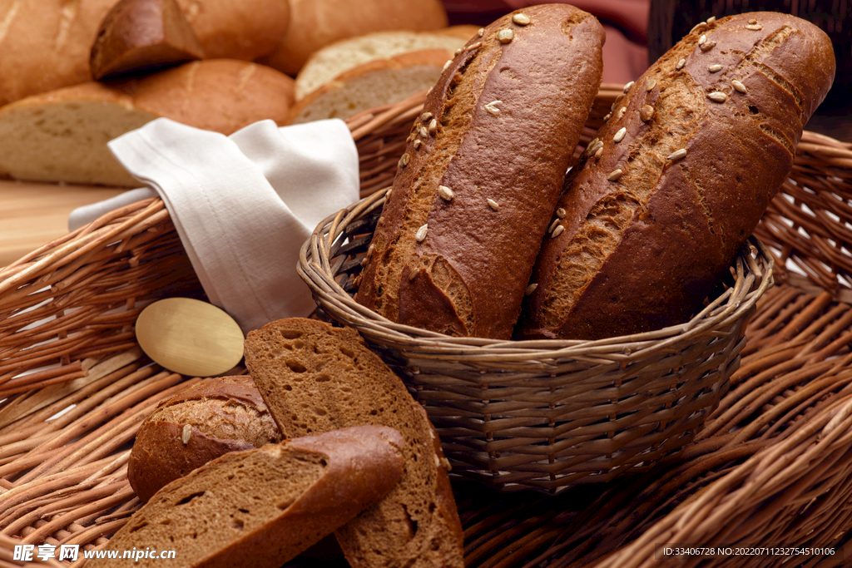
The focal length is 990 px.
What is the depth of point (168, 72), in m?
0.777
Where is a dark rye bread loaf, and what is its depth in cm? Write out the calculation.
Position in the image: (677, 179)
Edges: (557, 334), (800, 21)
Size in the image = √((800 − 557)² + (334 − 21)²) = 396 px
Real size ≈ 19.4 cm
Depth = focal length × real size / size in the image = 990 × 19.4 / 396 = 48.5 cm
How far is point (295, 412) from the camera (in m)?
0.442
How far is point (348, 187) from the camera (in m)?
0.624
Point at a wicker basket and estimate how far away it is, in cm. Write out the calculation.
Position in the image: (544, 379)
Edges: (323, 314), (715, 406)
Size in the image = √((715 − 323)² + (406 − 314)²) = 403 px
Real size ≈ 17.8 cm
Depth = focal length × real size / size in the image = 990 × 17.8 / 403 = 43.7 cm
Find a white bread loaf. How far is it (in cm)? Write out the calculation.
Position in the image: (374, 51)
Edges: (295, 78), (474, 26)
Size in the image = √((474 − 295)² + (78 − 26)²) = 186 px
Real size ≈ 15.8 cm
Depth = focal length × real size / size in the image = 990 × 15.8 / 186 = 84.1 cm
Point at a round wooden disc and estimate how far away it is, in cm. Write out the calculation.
Position in the image: (190, 336)
Edges: (136, 322), (242, 352)
Size in the image = √((242 − 136)² + (352 − 322)²) = 110 px
Real size ≈ 6.4 cm
Depth = focal length × real size / size in the image = 990 × 6.4 / 110 = 57.6 cm
